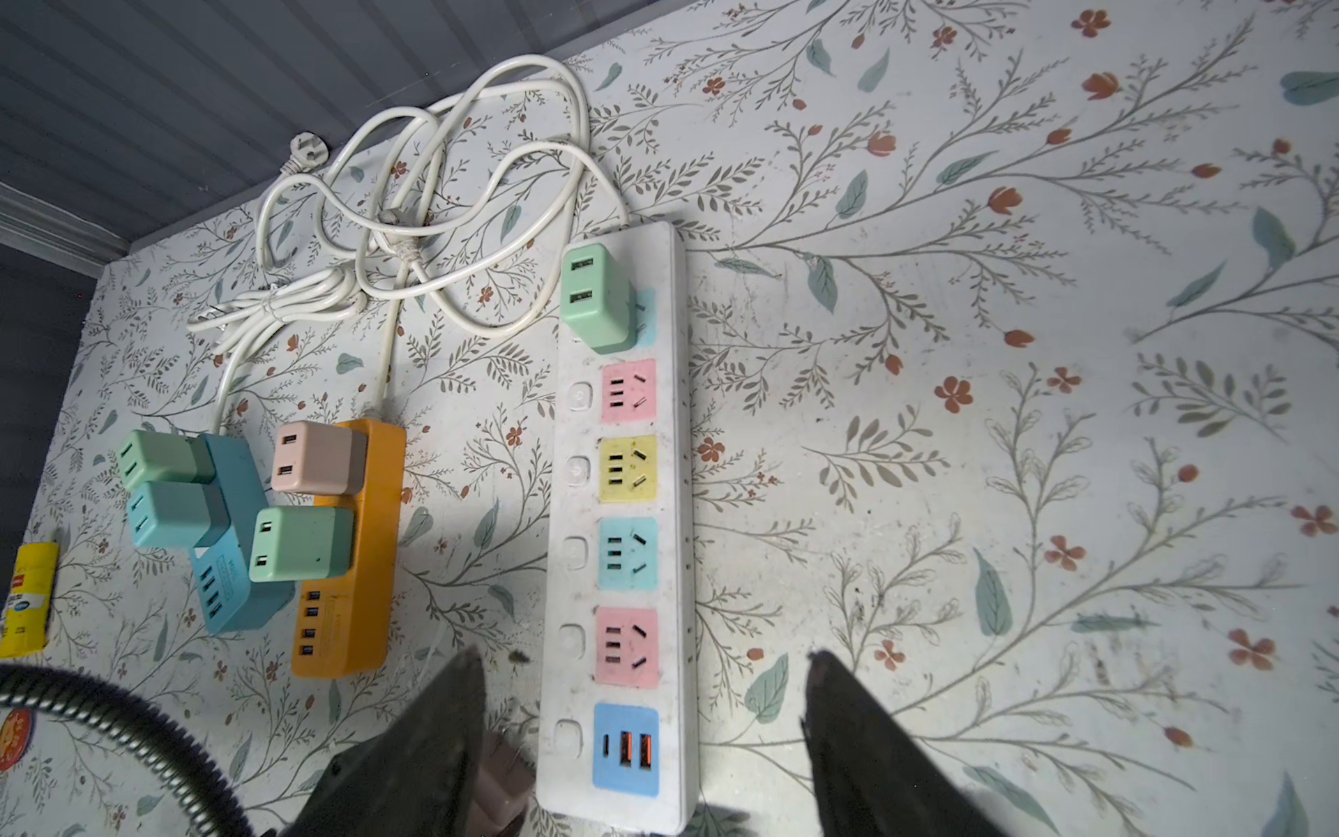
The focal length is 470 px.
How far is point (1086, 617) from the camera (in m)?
0.201
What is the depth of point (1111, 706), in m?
0.192
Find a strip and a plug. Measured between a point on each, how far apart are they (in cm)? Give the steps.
Strip: pixel (674, 434), depth ≈ 25.5 cm
Plug: pixel (500, 782), depth ≈ 24.8 cm
Offset across the image ≈ 19.6 cm
Depth offset = 25.5 - 24.8 = 0.7 cm
Total distance = sqrt(offset across the image^2 + depth offset^2) = sqrt(19.6^2 + 0.7^2) = 19.6 cm
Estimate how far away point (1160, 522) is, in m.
0.200
